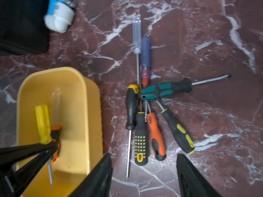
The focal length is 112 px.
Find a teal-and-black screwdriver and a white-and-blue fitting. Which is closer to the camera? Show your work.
Teal-and-black screwdriver: at (164, 90), depth: about 20.2 cm
White-and-blue fitting: at (59, 17), depth: about 26.5 cm
Compare the depths: 20.2 < 26.5
Answer: teal-and-black screwdriver
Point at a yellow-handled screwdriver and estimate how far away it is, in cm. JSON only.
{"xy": [42, 122], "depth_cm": 19.8}
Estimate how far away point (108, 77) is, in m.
0.26
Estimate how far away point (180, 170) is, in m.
0.09
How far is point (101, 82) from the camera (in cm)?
26.6
